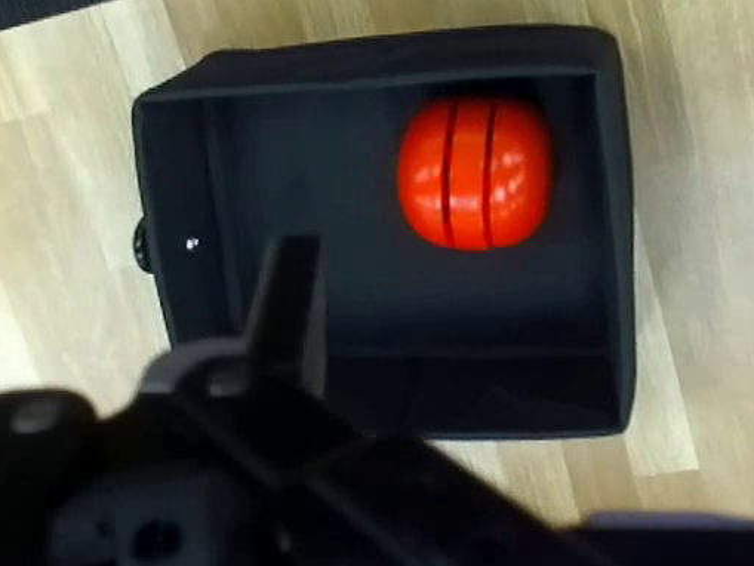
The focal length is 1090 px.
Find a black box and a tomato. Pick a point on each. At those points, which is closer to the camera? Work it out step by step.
Black box: at (384, 286), depth: about 44.1 cm
Tomato: at (474, 175), depth: about 36.7 cm
Comparison: 36.7 < 44.1
Closer: tomato
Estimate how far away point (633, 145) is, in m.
0.416
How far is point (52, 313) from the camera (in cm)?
49.4
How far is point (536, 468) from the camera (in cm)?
46.0
